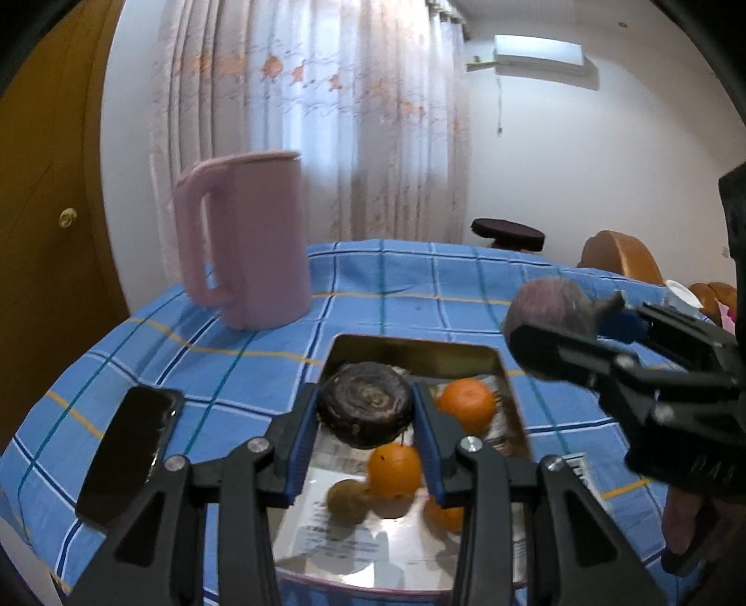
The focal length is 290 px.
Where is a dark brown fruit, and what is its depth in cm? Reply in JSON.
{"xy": [366, 407], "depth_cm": 10.2}
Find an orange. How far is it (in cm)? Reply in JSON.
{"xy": [465, 398], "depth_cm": 19.6}
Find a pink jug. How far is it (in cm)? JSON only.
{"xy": [255, 222], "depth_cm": 28.6}
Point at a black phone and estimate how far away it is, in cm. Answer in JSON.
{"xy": [135, 426], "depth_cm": 18.0}
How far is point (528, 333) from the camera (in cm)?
9.8
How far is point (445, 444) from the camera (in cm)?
7.8
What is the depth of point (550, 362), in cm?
9.2
